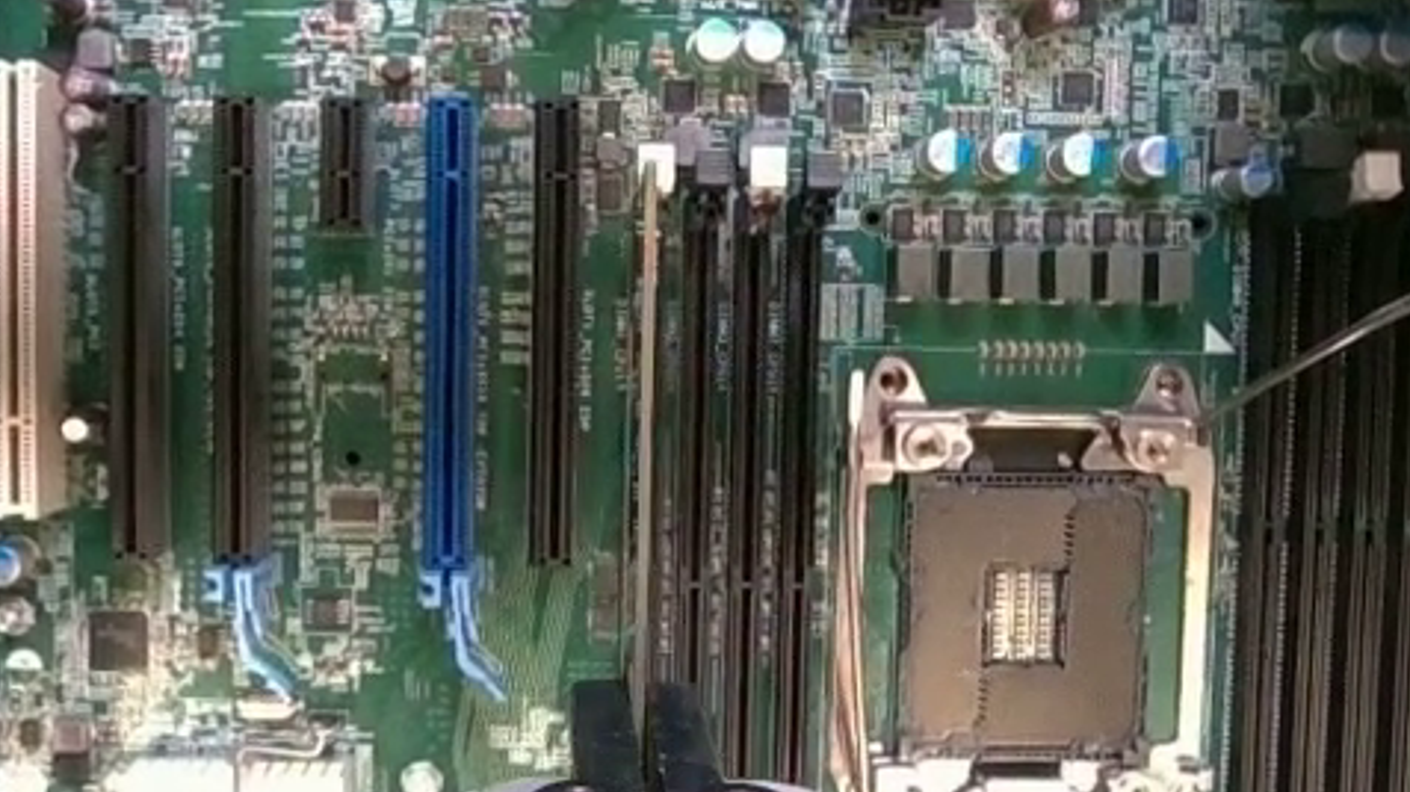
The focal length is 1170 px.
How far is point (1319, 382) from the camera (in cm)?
22.7
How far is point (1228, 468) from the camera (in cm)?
23.4
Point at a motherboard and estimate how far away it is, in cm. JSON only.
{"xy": [441, 308], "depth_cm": 22.0}
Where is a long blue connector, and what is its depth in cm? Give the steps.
Pixel: (447, 560)
Edge pixels: (435, 99), (464, 677)
Apparent size = √((464 − 435)² + (677 − 99)²) = 579 px
Real size ≈ 10.8 cm
Distance from the camera = focal length × real size ÷ apparent size = 1170 × 10.8 ÷ 579 = 21.8 cm
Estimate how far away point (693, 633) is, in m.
0.231
